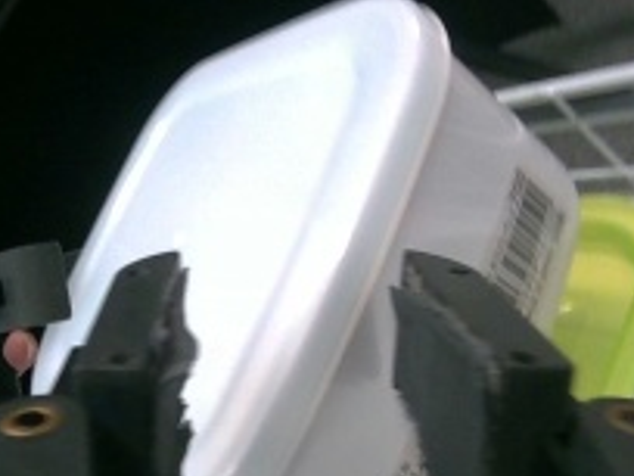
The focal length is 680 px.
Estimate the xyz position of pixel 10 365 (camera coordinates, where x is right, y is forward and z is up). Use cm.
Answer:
(-11.3, 23.6, -4.7)

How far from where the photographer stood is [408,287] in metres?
0.095

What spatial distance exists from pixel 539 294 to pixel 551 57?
5.429 feet

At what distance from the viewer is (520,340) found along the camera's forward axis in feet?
0.248

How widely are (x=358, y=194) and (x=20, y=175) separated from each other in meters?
1.102

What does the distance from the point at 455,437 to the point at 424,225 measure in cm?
5.3

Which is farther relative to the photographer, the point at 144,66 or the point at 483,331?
the point at 144,66

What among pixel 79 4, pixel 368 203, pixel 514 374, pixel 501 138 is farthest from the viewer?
pixel 79 4

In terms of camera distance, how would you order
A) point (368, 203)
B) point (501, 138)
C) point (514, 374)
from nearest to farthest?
point (514, 374)
point (368, 203)
point (501, 138)

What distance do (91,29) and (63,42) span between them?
58 mm

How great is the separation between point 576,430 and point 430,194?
6.3 centimetres

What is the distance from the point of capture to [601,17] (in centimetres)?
162.1

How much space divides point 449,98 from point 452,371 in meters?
0.066

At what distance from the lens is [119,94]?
1205 mm

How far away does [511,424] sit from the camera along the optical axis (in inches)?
2.83

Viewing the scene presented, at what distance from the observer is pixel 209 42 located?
132.4 cm

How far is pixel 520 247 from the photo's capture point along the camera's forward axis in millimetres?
141

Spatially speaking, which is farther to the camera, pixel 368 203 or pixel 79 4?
pixel 79 4

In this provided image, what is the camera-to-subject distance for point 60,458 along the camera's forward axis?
0.200 feet

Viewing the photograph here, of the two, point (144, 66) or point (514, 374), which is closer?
point (514, 374)

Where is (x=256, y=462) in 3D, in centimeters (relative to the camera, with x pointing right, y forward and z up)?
(-1.0, 11.2, -3.8)

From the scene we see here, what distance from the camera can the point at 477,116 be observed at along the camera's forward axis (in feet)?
0.441

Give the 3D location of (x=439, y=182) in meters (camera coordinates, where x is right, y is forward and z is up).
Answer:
(0.022, 0.129, 0.010)
